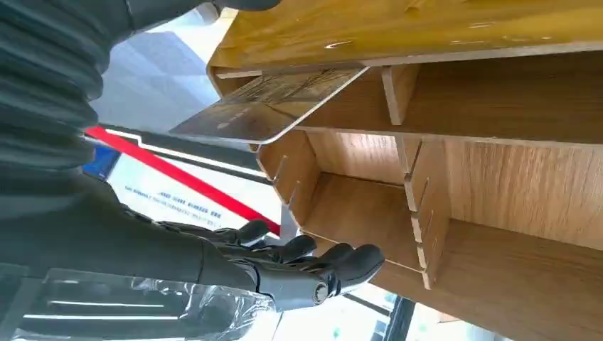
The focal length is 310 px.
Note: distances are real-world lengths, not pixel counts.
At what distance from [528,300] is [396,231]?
0.258ft

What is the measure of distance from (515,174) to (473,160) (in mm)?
21

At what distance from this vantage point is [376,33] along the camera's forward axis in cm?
10.7

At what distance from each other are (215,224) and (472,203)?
3.366 metres

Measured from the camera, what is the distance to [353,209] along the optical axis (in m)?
0.226

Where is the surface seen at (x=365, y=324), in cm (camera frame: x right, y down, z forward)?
(61.7, 148.7, 299.7)

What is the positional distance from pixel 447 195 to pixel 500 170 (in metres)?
0.035

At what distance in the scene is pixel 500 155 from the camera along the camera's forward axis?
0.512 ft

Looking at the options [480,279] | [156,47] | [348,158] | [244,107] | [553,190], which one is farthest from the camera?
[156,47]

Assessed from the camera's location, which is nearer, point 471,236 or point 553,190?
point 553,190

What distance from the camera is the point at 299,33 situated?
133 millimetres

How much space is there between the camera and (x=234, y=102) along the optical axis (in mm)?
117

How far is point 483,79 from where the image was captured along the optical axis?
0.374ft

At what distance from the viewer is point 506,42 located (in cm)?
8.0

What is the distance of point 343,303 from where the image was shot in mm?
3180

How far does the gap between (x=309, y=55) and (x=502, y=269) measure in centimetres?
16.7

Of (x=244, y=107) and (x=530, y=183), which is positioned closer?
(x=244, y=107)

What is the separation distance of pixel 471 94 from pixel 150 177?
13.519 ft

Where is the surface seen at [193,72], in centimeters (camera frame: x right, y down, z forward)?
(-78.7, -72.8, 221.3)

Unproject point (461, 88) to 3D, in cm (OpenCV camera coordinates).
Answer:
(6.0, -3.2, 11.6)

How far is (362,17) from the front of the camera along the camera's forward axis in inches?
4.51

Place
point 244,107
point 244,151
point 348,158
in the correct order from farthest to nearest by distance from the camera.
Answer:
point 244,151 > point 348,158 > point 244,107
